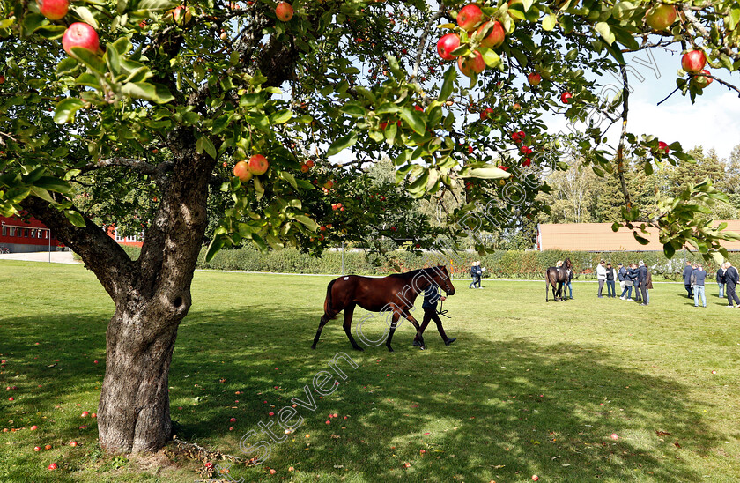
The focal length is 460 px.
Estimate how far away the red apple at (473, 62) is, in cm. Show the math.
Endpoints: (459, 69), (483, 58)
Real size ~ 10.4 cm
Apparent size = sqrt((483 - 459)**2 + (69 - 58)**2) = 26 px
Depth = focal length * real size / apparent size = 460 * 10.4 / 26 = 184.0 cm
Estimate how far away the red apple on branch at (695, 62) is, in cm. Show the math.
Endpoints: (681, 61), (706, 61)
Real size ~ 13.0 cm
Apparent size = 706 - 681 = 25 px
Depth = focal length * real size / apparent size = 460 * 13.0 / 25 = 239.2 cm
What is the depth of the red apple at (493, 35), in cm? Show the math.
Endpoints: (494, 21), (494, 48)
Real size ~ 10.3 cm
Apparent size = 48 - 21 = 27 px
Depth = focal length * real size / apparent size = 460 * 10.3 / 27 = 175.5 cm
